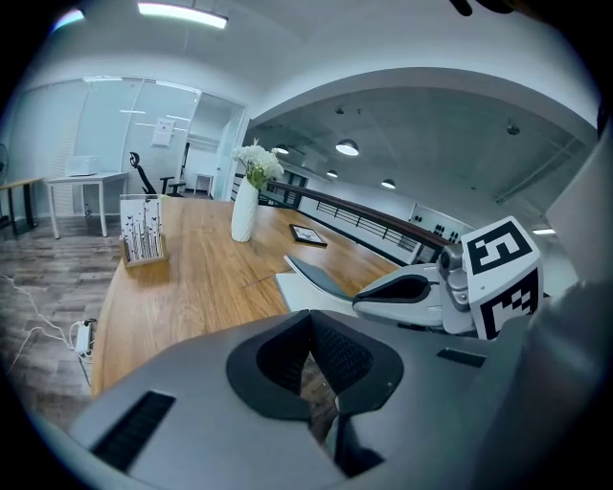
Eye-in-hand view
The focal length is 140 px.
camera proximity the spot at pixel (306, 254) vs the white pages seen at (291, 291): The white pages seen at (291, 291).
